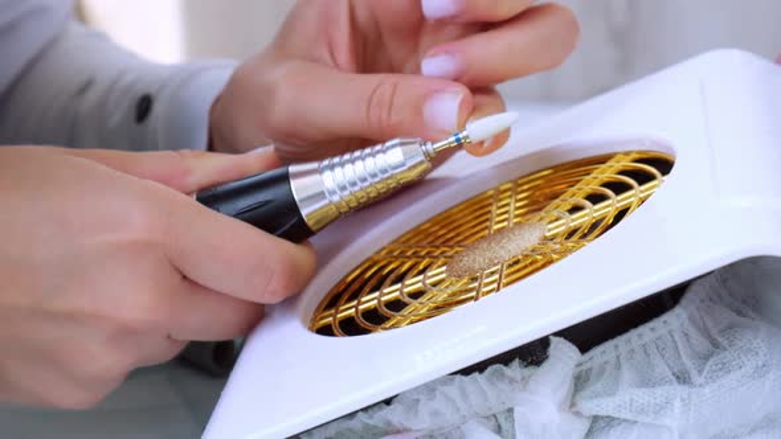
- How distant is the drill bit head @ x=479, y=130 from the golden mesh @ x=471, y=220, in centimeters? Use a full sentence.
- The segment joining the golden mesh @ x=471, y=220 and the drill bit head @ x=479, y=130 has a length of 3.5 cm.
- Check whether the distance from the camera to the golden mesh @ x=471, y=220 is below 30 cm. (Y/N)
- N
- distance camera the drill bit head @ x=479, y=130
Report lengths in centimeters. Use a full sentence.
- The camera is separated from the drill bit head @ x=479, y=130 by 41.2 cm.
